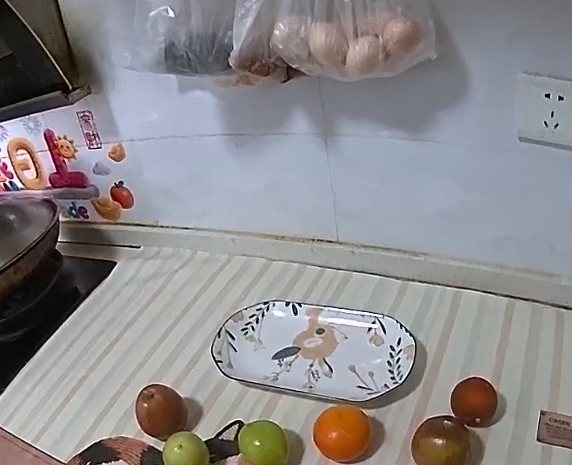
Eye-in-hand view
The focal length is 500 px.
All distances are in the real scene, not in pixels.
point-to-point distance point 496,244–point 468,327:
5.1 inches
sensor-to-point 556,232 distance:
24.5 inches
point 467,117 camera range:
23.7 inches
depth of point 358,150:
27.5 inches
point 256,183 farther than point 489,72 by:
10.0 inches
